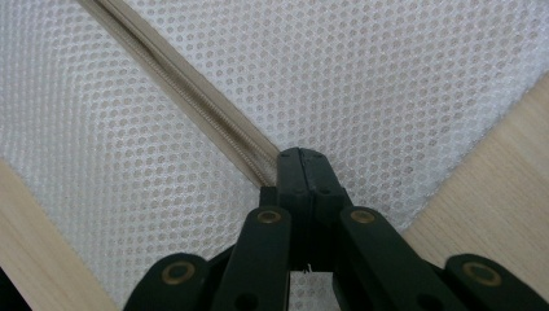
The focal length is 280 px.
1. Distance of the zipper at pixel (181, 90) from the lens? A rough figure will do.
roughly 0.12 meters
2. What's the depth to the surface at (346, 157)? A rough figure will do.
roughly 0.10 meters
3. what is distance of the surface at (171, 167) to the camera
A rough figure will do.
roughly 0.12 meters
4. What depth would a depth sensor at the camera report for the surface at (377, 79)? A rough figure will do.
roughly 0.11 meters
